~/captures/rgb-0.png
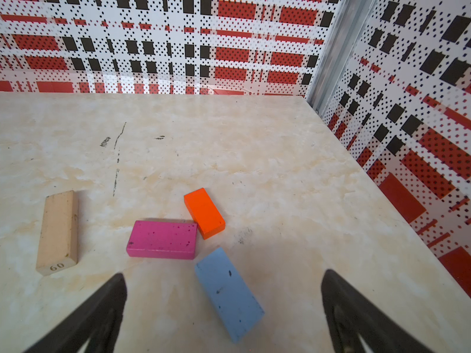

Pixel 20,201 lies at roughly 19.6 cm from the camera.
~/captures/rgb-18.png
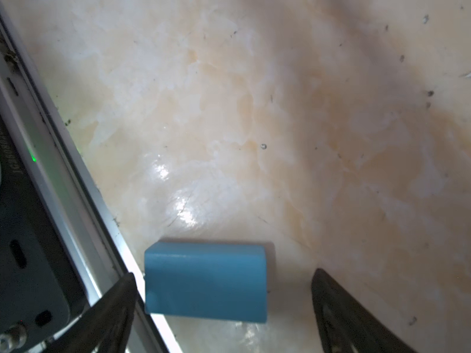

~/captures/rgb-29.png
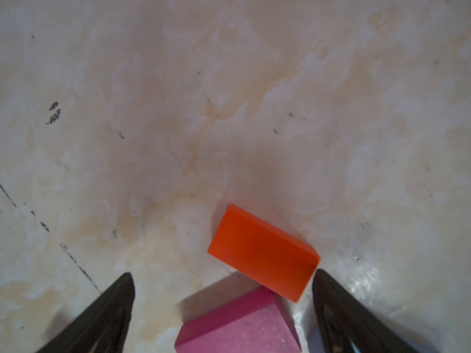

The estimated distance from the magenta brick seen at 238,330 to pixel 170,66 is 14.0 cm.
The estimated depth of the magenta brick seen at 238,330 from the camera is 10.4 cm.
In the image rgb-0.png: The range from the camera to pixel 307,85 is 46.8 cm.
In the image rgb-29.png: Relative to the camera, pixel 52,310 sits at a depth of 12.6 cm.
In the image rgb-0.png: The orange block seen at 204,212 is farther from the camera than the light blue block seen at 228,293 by 4.8 cm.
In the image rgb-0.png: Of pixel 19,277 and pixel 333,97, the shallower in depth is pixel 19,277.
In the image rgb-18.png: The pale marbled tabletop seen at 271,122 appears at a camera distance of 10.3 cm.
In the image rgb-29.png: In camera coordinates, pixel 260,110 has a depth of 11.0 cm.
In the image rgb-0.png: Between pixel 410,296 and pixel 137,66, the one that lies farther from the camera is pixel 137,66.
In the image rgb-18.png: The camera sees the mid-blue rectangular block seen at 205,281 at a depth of 9.1 cm.
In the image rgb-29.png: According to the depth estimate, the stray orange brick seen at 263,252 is 10.3 cm from the camera.
